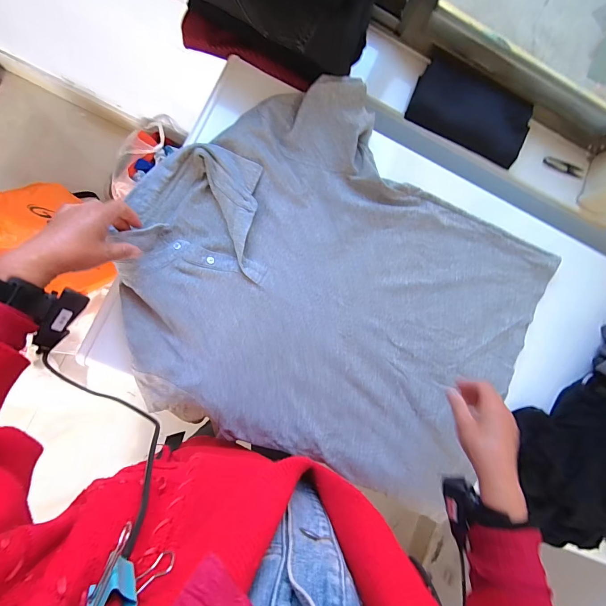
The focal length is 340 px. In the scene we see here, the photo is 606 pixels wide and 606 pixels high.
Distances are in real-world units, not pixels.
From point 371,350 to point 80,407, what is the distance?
1297 mm

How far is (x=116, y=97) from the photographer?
131.7 cm

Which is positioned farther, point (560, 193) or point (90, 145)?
point (90, 145)

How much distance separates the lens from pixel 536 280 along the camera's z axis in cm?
63.3

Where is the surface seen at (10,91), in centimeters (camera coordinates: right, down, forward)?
(-108.0, -78.2, 124.2)

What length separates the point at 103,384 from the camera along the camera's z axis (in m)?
1.31

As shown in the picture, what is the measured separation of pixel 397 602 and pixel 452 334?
463 mm

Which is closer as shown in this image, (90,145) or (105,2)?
(105,2)

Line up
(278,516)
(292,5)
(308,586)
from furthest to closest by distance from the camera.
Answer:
1. (292,5)
2. (278,516)
3. (308,586)

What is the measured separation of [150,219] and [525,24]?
7.249ft

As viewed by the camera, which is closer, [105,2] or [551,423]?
[551,423]

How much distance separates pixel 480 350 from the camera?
23.74 inches

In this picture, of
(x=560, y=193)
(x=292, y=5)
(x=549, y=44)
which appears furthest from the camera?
(x=549, y=44)

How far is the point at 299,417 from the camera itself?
54.2 centimetres

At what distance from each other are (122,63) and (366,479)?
1.60m

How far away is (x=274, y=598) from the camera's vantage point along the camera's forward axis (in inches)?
8.04

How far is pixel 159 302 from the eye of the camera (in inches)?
19.73

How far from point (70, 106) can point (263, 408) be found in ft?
4.95

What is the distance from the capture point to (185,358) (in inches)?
20.28

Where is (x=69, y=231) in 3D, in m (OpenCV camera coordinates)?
(-0.263, -0.081, 0.378)

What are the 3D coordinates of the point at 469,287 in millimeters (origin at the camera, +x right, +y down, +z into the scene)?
(303, -28, 611)

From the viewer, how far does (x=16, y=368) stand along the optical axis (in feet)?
1.14

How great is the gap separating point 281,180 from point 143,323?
12.28 inches
